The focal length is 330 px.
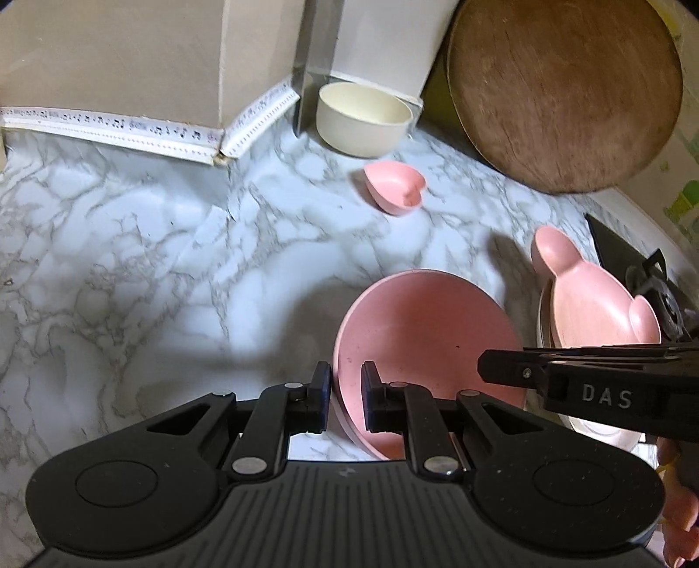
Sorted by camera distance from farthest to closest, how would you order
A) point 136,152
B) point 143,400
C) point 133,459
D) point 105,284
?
point 136,152 > point 105,284 > point 143,400 > point 133,459

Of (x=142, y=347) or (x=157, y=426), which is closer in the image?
(x=157, y=426)

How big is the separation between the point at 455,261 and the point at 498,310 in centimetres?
13.9

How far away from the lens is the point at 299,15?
0.239 meters

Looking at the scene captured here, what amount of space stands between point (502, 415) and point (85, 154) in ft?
1.327

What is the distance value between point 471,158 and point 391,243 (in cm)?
25.8

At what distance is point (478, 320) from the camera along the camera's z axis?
0.186 m

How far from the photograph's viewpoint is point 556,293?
9.79 inches

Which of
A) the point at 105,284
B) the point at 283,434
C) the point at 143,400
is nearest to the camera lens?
the point at 283,434

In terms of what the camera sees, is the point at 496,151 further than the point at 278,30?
Yes

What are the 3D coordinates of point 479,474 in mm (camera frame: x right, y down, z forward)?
(27, 37, 54)

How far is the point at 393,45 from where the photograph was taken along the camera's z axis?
329 millimetres

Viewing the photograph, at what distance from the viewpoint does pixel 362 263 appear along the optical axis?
0.282 metres

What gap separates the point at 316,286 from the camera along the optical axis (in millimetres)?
257

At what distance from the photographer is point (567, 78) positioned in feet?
0.917

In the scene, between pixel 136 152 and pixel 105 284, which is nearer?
pixel 105 284

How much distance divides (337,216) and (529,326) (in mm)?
221

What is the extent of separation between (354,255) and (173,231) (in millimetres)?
161

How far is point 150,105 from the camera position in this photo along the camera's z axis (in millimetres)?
209

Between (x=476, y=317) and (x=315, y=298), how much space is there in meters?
0.122

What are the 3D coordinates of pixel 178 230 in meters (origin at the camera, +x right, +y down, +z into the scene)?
(-0.145, -0.052, 0.255)

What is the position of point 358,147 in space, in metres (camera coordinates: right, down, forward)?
(0.015, -0.162, 0.344)

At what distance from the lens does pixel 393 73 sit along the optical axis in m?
0.362
